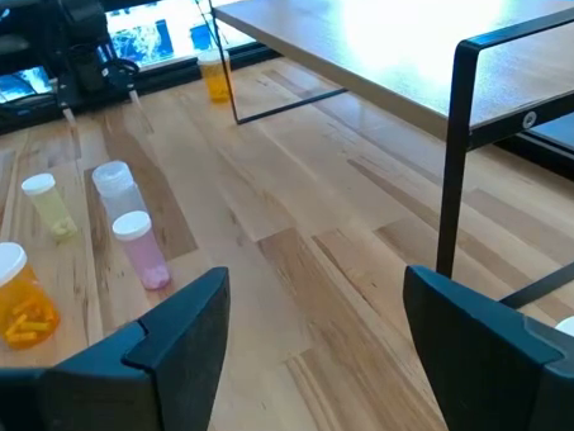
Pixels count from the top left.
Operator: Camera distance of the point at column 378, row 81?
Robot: 0.217 meters
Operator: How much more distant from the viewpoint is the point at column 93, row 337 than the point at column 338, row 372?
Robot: 0.043 meters
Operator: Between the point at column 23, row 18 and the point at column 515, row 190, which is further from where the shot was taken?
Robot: the point at column 23, row 18
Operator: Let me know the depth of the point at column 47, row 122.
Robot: 0.656 meters
